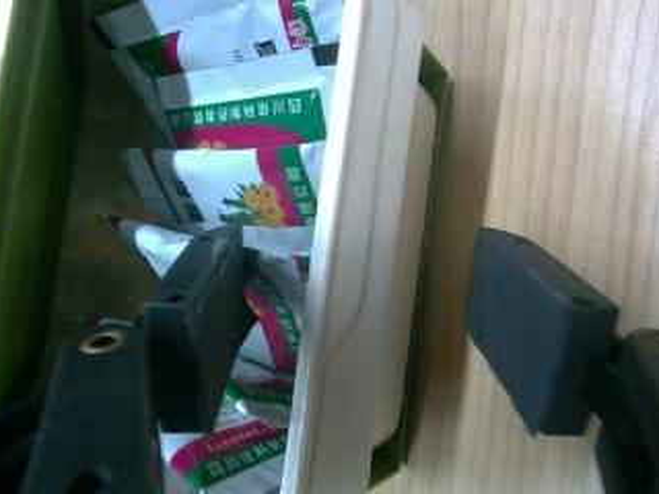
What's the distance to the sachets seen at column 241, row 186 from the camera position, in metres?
Around 0.13 metres.

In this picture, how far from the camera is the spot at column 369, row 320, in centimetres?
It's about 9 centimetres away.

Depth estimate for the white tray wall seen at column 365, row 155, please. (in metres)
It's about 0.10 metres away.

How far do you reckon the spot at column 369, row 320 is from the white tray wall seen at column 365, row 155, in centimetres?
Somewhere around 3 centimetres.

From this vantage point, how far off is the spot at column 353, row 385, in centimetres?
About 9 centimetres.

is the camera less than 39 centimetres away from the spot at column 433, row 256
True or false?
True

